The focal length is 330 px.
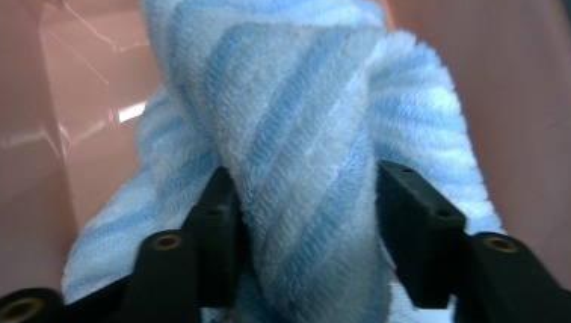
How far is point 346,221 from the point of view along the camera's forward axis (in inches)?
2.81

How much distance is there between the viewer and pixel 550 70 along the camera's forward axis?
11.0 cm

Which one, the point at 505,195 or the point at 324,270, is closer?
the point at 324,270

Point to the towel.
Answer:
(296,98)

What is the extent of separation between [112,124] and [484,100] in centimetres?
16.5

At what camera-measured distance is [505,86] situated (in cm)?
12.7

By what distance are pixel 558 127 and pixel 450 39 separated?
59 mm

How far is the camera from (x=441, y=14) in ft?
0.490

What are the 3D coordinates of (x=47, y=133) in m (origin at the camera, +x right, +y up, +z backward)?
(-0.102, 0.012, -0.139)

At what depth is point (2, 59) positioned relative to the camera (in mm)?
122

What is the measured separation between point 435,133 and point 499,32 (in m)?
0.065

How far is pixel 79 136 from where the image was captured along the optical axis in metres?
0.150

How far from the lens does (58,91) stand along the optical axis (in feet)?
0.497

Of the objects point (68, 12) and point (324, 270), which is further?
point (68, 12)

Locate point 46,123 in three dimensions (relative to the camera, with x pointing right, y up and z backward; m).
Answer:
(-0.104, 0.017, -0.141)

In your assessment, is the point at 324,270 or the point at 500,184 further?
the point at 500,184

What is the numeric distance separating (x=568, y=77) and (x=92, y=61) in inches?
7.54

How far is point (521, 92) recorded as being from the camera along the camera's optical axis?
0.398 feet
